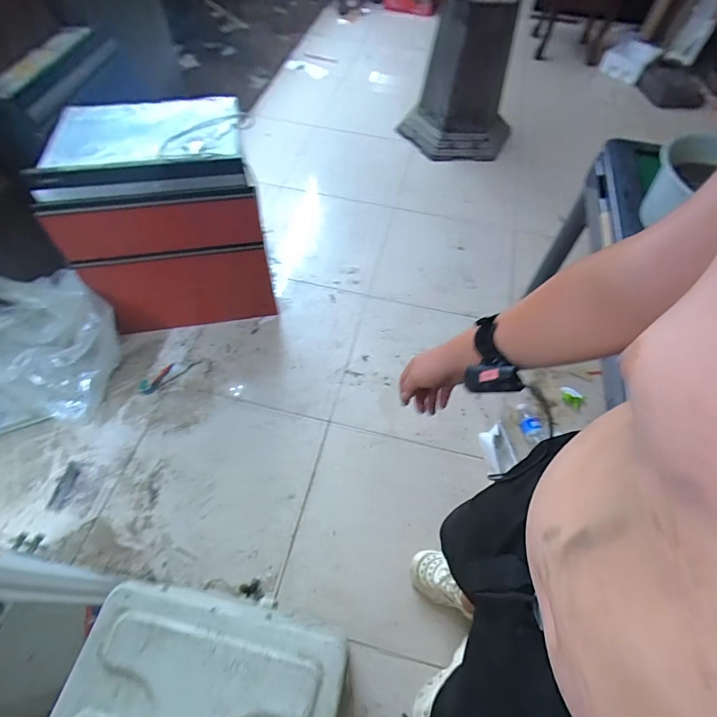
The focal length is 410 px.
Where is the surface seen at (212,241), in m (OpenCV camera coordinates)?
(-0.476, -0.381, 1.350)

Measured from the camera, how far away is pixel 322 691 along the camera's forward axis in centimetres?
51.0

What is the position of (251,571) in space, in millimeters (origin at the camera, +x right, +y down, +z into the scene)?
(-301, 599, 1163)

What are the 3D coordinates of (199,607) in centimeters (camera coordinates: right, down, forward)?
(-21.4, 33.5, 55.5)

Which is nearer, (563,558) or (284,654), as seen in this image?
(563,558)

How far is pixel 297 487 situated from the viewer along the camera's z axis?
1.301 m

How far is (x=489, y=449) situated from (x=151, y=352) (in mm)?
1256

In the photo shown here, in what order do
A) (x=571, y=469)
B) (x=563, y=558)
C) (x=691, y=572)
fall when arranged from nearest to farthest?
(x=691, y=572) < (x=563, y=558) < (x=571, y=469)

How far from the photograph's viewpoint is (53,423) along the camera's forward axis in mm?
1346

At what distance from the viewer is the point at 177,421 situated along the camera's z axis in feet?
4.517

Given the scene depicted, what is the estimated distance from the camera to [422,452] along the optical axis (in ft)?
4.484

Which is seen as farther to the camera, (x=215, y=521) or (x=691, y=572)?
(x=215, y=521)

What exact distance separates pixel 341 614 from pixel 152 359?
1100 millimetres

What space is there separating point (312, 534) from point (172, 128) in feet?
4.169

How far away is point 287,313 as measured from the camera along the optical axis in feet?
5.109

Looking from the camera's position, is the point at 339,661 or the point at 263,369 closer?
the point at 339,661

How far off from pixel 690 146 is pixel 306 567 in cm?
134.4

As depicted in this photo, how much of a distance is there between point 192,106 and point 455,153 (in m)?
1.277

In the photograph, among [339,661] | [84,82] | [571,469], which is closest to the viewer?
[571,469]

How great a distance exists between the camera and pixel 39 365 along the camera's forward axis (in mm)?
1249

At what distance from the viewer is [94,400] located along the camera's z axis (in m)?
1.343

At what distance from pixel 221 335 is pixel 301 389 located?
14.88 inches

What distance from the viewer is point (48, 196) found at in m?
1.101
